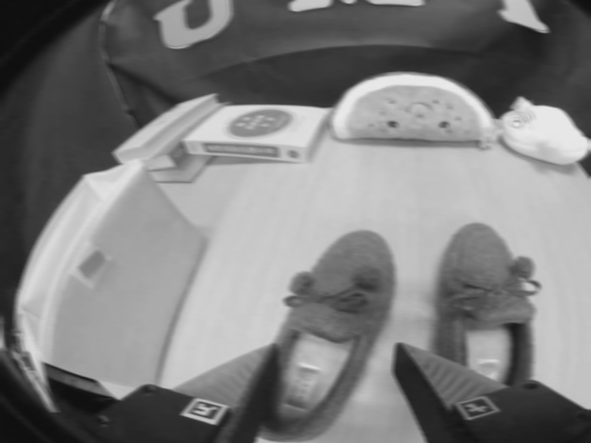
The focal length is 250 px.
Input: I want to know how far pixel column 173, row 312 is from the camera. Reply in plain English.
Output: 0.26m or so.
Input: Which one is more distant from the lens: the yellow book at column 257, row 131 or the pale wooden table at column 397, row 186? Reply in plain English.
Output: The yellow book, by depth.
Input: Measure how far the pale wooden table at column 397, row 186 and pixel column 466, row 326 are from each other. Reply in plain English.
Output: Estimated: 0.25m.
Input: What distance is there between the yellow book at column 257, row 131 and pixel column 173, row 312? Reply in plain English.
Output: Best guess: 0.37m.
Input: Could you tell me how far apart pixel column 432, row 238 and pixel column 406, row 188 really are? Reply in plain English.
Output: My estimate is 0.10m.
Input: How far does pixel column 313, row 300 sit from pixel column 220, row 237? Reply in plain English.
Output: Close to 0.21m.
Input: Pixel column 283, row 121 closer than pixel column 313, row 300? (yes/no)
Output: No
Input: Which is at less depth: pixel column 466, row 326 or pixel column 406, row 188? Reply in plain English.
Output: pixel column 466, row 326
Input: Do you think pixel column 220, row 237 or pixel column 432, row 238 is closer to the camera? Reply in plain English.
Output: Pixel column 432, row 238 is closer to the camera.
